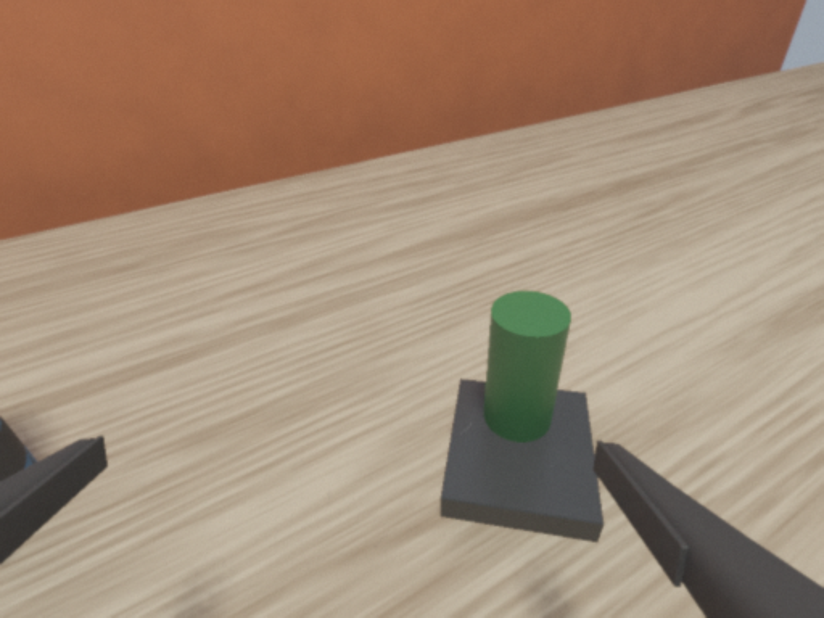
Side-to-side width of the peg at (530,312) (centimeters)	3
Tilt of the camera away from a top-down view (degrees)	54
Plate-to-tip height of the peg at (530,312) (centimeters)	6
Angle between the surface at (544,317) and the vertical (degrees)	90
